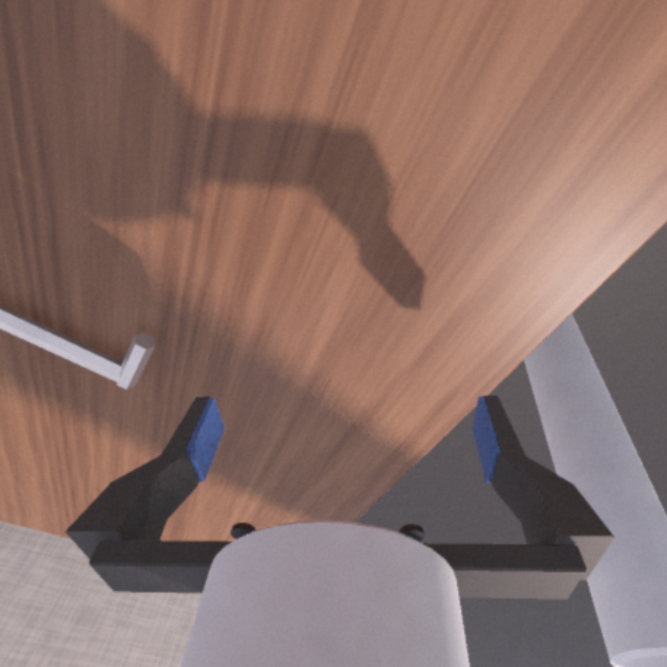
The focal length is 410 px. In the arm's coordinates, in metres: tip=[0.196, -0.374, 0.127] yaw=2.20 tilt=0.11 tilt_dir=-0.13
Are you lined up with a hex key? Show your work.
Hex key: at (43, 332)
Where the gripper would land: (357, 341)
Gap right in the picture ≈ -0.132 m
Gap up in the picture ≈ 0.002 m
Picture right, in the arm's axes = (cos(yaw), sin(yaw)) = (cos(2.20), sin(2.20)) = (-0.589, 0.808)
Picture up, in the arm's axes = (-sin(yaw), cos(yaw)) = (-0.808, -0.589)
Move = gap right × picture right + gap up × picture up = -0.132 × (-0.589, 0.808) + 0.002 × (-0.808, -0.589) = (0.076, -0.108) m
Target = tip + move = (0.196, -0.374) + (0.076, -0.108) = (0.272, -0.482) m
Length of the move = √(0.076² + (-0.108)²) = 0.132 m
Lined up (within 0.02 m)? 0.132 ≥ 0.02, so no
